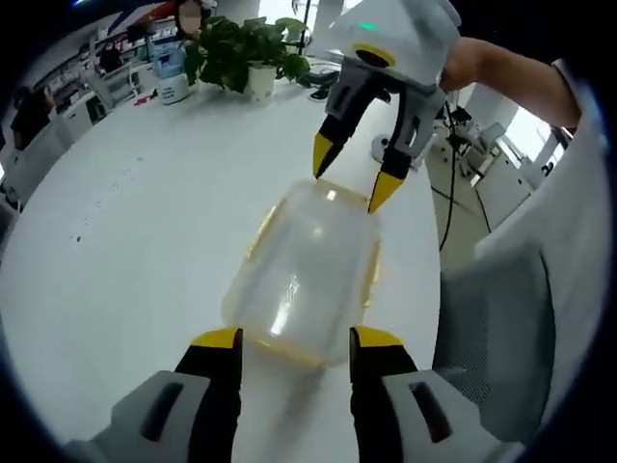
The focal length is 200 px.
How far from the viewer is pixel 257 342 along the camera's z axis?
0.618 ft

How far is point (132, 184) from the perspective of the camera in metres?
0.268

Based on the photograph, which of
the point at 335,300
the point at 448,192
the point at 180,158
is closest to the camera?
the point at 335,300

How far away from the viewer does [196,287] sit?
0.207m

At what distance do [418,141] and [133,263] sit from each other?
349 mm

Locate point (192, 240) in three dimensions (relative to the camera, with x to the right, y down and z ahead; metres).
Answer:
(-0.146, 0.009, 0.237)

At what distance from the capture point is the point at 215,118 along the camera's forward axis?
0.412 m

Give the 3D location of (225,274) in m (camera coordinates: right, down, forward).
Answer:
(-0.093, 0.047, 0.223)

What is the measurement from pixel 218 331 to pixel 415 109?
20.5 centimetres

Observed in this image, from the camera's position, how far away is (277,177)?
1.056 ft

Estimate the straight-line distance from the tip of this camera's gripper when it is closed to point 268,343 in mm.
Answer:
98

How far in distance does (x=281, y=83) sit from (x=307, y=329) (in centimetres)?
79.5

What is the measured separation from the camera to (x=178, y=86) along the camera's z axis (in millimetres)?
427

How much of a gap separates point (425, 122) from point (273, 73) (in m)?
0.484

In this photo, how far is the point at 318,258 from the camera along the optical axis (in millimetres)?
256

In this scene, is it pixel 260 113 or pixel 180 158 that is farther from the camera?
pixel 260 113

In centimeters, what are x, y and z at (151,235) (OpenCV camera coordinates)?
(-21.5, 0.3, 22.8)

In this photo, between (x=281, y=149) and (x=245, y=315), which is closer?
(x=245, y=315)

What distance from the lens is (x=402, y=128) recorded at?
0.453 feet

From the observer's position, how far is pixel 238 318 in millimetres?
199

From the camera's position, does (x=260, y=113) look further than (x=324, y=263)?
Yes

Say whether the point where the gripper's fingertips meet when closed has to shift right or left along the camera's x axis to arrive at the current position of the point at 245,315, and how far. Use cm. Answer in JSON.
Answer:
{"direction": "left", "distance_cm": 6.2}

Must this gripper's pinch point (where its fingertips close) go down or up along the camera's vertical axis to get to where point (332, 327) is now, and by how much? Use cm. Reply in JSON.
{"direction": "down", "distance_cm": 5.4}

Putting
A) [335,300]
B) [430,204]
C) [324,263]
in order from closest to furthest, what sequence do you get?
[335,300], [324,263], [430,204]

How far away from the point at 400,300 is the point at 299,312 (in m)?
0.135

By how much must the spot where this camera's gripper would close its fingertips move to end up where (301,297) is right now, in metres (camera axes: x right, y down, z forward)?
(-0.002, 0.021, 0.100)

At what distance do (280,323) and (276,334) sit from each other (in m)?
0.013
